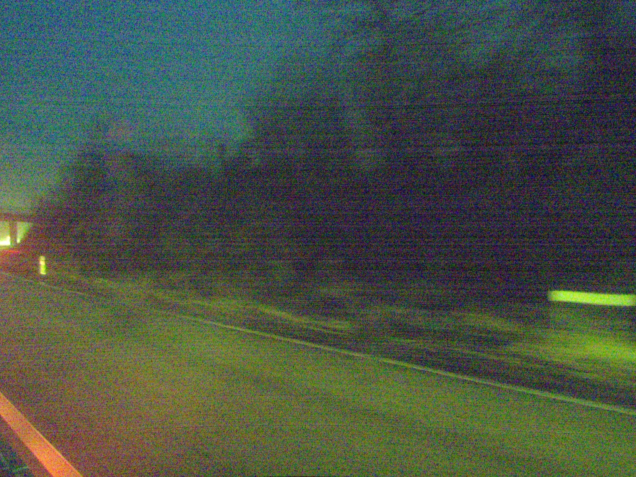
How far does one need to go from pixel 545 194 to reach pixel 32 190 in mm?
50218

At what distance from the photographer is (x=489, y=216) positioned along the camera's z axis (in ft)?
30.6

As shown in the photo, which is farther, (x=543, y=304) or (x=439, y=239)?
(x=439, y=239)

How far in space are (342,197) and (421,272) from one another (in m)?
4.29

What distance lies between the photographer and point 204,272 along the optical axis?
16.2m

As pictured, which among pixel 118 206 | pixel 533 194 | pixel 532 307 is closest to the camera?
pixel 532 307

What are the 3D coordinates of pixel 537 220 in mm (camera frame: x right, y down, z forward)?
(4628, -378, 8583)

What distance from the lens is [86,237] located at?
28.5m

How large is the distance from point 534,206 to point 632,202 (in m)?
1.74

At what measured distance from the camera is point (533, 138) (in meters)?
10.6

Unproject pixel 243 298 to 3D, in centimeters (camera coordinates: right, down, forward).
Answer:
(-233, 182, 1224)

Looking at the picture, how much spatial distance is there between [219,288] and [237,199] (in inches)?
140

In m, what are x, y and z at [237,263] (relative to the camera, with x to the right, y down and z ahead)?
(-3.29, 0.98, 16.07)

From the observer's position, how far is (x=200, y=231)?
16377 millimetres

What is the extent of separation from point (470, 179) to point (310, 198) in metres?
4.78

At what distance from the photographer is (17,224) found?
59.6 metres

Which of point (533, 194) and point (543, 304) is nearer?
point (543, 304)

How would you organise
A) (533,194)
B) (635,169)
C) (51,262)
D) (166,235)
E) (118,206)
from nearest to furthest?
(635,169)
(533,194)
(166,235)
(118,206)
(51,262)

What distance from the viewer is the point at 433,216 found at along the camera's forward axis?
1096cm

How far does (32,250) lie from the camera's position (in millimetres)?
40824

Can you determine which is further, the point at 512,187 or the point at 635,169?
the point at 512,187

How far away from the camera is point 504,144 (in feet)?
34.3

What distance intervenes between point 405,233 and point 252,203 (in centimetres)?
592
